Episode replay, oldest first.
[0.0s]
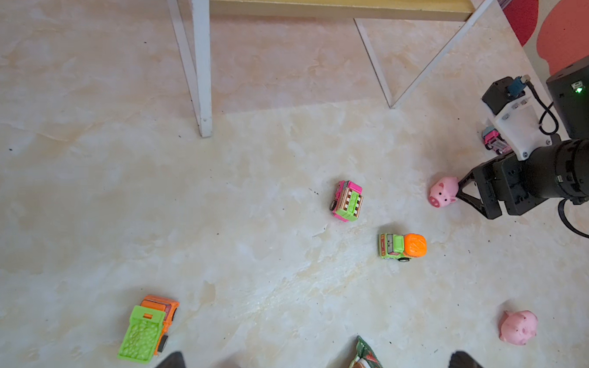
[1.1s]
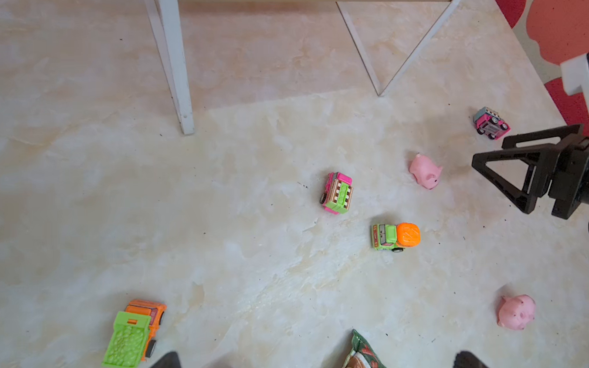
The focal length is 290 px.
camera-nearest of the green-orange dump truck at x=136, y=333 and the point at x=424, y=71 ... The green-orange dump truck at x=136, y=333
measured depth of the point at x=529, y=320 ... 0.337m
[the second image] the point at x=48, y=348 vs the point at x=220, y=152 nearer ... The point at x=48, y=348
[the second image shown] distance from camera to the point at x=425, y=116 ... 0.456m
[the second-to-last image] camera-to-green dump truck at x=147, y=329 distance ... 0.248m
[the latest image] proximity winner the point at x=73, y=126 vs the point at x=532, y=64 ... The point at x=73, y=126
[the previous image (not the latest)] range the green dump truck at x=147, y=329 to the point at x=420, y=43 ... 0.574m
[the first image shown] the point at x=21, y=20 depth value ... 0.349m
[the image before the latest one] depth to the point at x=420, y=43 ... 0.531m
